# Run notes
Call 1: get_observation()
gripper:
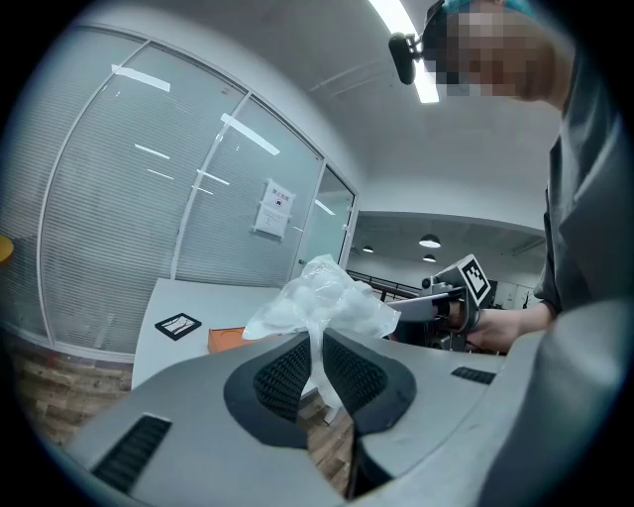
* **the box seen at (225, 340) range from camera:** 39 centimetres
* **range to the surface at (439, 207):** 168 centimetres
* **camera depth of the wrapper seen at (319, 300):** 12 centimetres
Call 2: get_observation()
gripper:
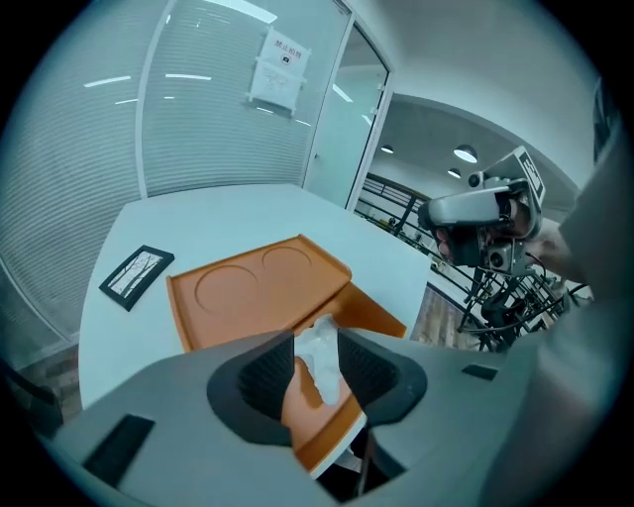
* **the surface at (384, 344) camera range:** 7 centimetres
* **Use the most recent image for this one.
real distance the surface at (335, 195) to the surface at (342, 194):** 12 centimetres
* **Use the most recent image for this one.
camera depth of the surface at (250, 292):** 19 centimetres
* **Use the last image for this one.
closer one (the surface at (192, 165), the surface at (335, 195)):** the surface at (192, 165)
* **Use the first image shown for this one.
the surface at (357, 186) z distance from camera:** 233 centimetres
